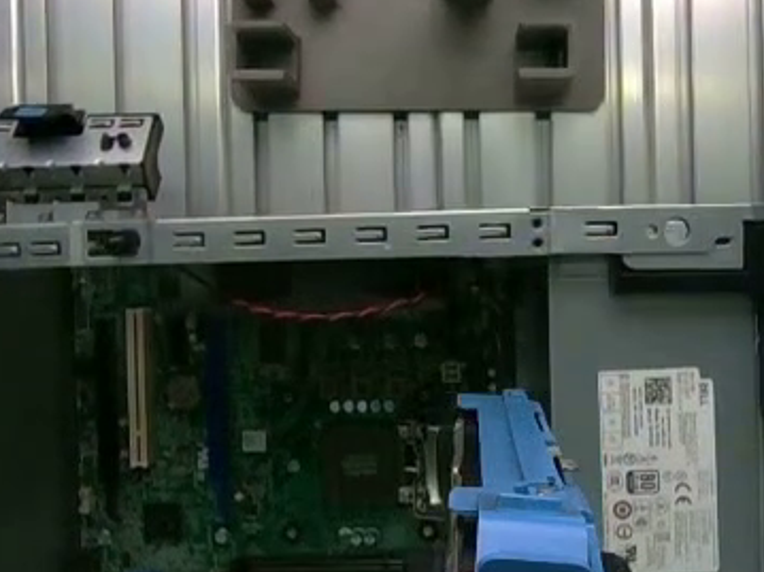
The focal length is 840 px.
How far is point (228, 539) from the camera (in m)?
0.461
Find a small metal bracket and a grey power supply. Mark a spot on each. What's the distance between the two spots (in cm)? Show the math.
Small metal bracket: pixel (45, 156), depth ≈ 34.5 cm
Grey power supply: pixel (658, 468), depth ≈ 31.3 cm
Offset across the image ≈ 27.3 cm
Depth offset = 34.5 - 31.3 = 3.2 cm
Distance = √(offset across the image² + depth offset²) = √(27.3² + 3.2²) = 27.5 cm
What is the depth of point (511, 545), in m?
0.126
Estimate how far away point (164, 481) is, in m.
0.462
